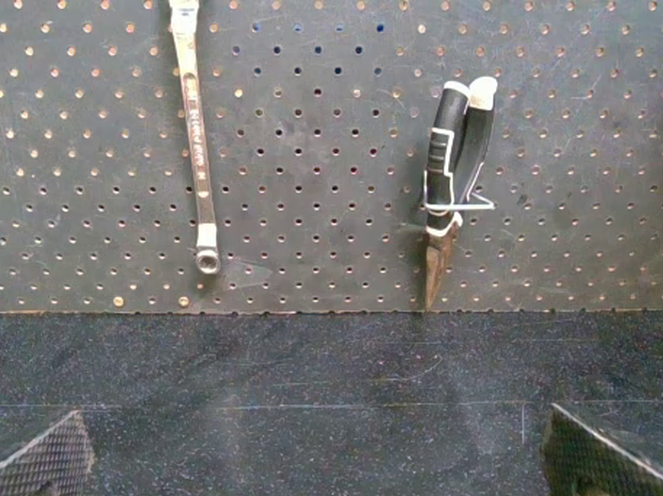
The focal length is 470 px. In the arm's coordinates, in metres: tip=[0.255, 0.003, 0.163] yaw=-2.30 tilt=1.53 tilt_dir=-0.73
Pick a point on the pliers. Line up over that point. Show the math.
Pliers: pixel (450, 173)
Where the gripper would land: below the picture
Gap right in the picture ~ 0.079 m
Gap up in the picture ~ 0.228 m
Picture right, in the arm's axes = (cos(yaw), sin(yaw)) = (cos(-2.30), sin(-2.30)) = (-0.666, -0.746)
Picture up, in the arm's axes = (-sin(yaw), cos(yaw)) = (0.746, -0.666)
Move = gap right * picture right + gap up * picture up = 0.079 * (-0.666, -0.746) + 0.228 * (0.746, -0.666) = (0.117, -0.211) m
Goal = tip + move = (0.255, 0.003) + (0.117, -0.211) = (0.372, -0.208) m
Distance to move = sqrt(0.117**2 + (-0.211)**2) = 0.241 m
Lined up before the move (within 0.02 m)? 0.241 >= 0.02, so no
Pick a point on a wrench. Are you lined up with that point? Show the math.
Wrench: pixel (195, 138)
Where the gripper would land: below the picture
Gap right in the picture ~ -0.086 m
Gap up in the picture ~ 0.238 m
Picture right, in the arm's axes = (cos(yaw), sin(yaw)) = (cos(-2.30), sin(-2.30)) = (-0.666, -0.746)
Picture up, in the arm's axes = (-sin(yaw), cos(yaw)) = (0.746, -0.666)
Move = gap right * picture right + gap up * picture up = -0.086 * (-0.666, -0.746) + 0.238 * (0.746, -0.666) = (0.235, -0.094) m
Goal = tip + move = (0.255, 0.003) + (0.235, -0.094) = (0.490, -0.091) m
Distance to move = sqrt(0.235**2 + (-0.094)**2) = 0.253 m
Lined up (within 0.02 m)? 0.253 >= 0.02, so no
